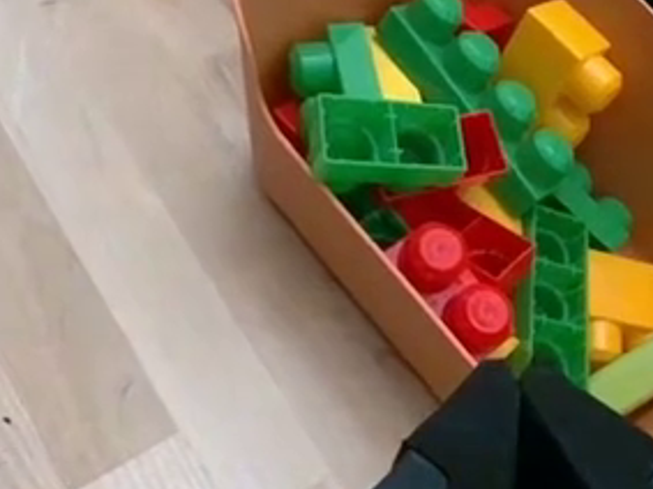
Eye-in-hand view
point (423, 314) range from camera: 30 centimeters
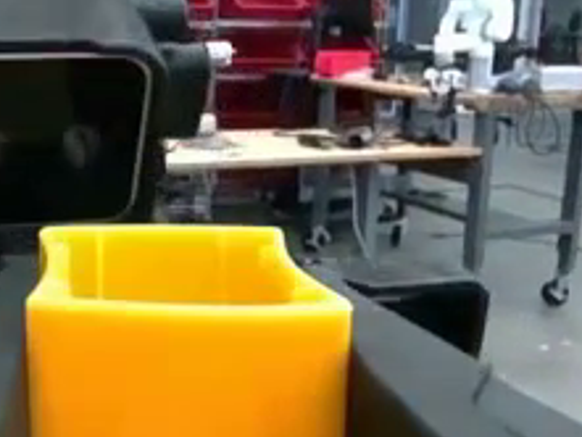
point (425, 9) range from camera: 530 centimeters
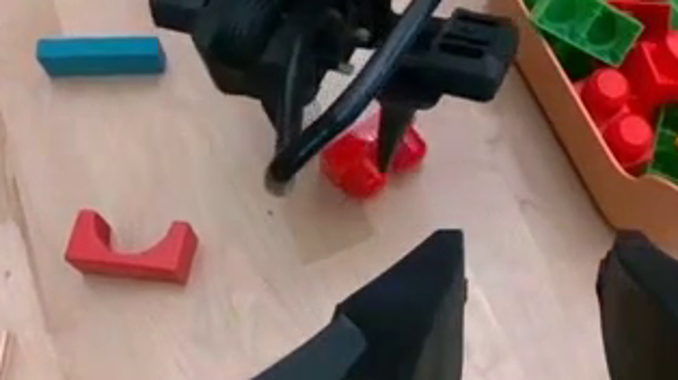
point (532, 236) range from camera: 44 centimeters
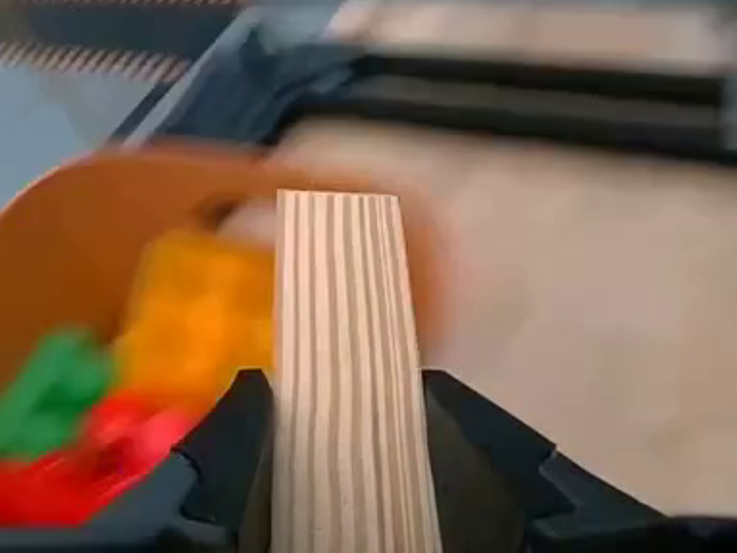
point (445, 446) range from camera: 8 centimeters
